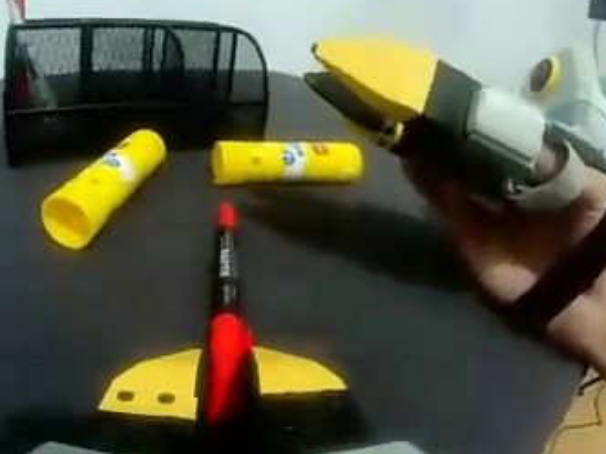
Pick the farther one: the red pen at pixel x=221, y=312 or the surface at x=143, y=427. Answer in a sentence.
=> Of the two, the red pen at pixel x=221, y=312 and the surface at x=143, y=427, the farther is the red pen at pixel x=221, y=312.
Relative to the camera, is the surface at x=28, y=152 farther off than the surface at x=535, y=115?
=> yes
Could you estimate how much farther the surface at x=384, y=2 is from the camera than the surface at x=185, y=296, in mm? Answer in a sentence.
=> With the surface at x=185, y=296 set to zero depth, the surface at x=384, y=2 sits at 687 mm.
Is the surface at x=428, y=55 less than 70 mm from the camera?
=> no
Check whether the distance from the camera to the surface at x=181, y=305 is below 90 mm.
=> no
